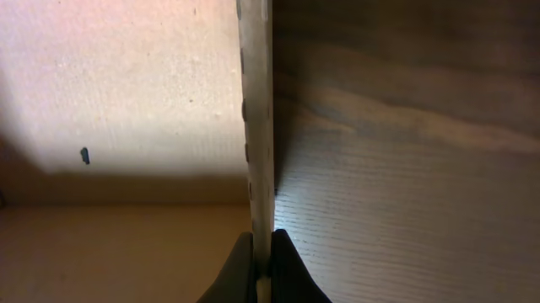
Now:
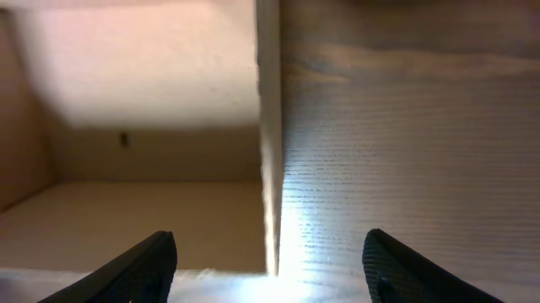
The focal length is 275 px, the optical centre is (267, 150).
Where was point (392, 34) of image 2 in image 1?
[407, 91]
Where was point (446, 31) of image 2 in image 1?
[462, 98]
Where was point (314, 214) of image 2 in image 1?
hidden
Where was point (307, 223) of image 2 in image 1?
hidden
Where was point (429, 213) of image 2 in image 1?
[418, 282]
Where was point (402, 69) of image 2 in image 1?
[411, 129]
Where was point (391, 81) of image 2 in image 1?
[398, 139]
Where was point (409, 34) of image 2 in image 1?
[424, 95]
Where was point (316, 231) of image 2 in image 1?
hidden
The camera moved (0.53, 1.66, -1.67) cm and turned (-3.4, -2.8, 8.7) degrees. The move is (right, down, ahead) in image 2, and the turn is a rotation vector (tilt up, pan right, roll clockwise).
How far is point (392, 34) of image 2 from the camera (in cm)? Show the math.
Match in image 1: (407, 91)
Lens distortion: small
Without the rotation = (407, 91) rotated by (3.4, 2.8, -8.7) degrees = (415, 49)
Disparity in x = 415 - 392 = 23 px
Pixels from centre = 415 - 267 = 148 px
Depth = (focal length * move right - pixels from centre * move ahead) / disparity = (275 * 0.53 - 148 * (-1.67)) / 23 = (145.75 - (-247.16)) / 23 = 392.91 / 23 = 17.1 cm
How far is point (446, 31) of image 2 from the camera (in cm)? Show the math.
Match in image 1: (462, 98)
Lens distortion: small
Without the rotation = (462, 98) rotated by (3.4, 2.8, -8.7) degrees = (474, 47)
Disparity in x = 474 - 446 = 28 px
Pixels from centre = 474 - 267 = 207 px
Depth = (focal length * move right - pixels from centre * move ahead) / disparity = (275 * 0.53 - 207 * (-1.67)) / 28 = (145.75 - (-345.69)) / 28 = 491.44 / 28 = 17.6 cm
